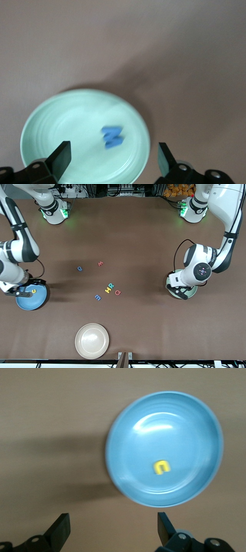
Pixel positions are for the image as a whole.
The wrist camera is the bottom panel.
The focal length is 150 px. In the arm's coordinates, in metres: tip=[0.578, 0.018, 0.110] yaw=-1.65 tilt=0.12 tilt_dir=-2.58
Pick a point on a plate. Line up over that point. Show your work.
Plate: at (181, 444)
Where the gripper would land: (112, 479)
Offset right in the image ≈ 0.123 m
Offset up in the image ≈ 0.063 m
Image right, in the arm's axes = (cos(yaw), sin(yaw)) = (cos(-1.65), sin(-1.65)) = (-0.079, -0.997)
Image up, in the arm's axes = (-sin(yaw), cos(yaw)) = (0.997, -0.079)
Move = offset right × image right + offset up × image up = 0.123 × (-0.079, -0.997) + 0.063 × (0.997, -0.079) = (0.053, -0.128) m
Goal = tip + move = (0.578, 0.018) + (0.053, -0.128) = (0.631, -0.110) m
Distance to move = √(0.053² + (-0.128)²) = 0.139 m
Lined up before the move (within 0.02 m)? 0.139 ≥ 0.02, so no
